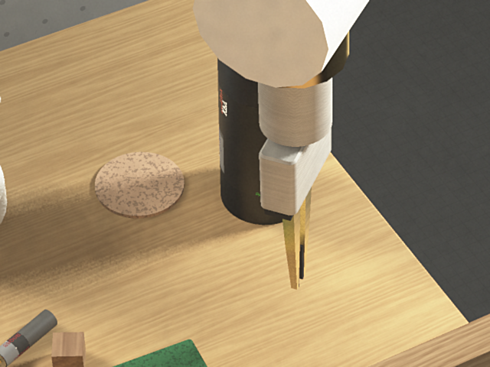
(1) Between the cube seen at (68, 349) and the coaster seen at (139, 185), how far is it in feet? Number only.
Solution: 0.8
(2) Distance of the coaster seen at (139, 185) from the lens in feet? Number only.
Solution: 5.9
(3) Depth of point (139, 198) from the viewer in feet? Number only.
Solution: 5.9
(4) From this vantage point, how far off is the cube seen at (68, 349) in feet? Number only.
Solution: 5.4
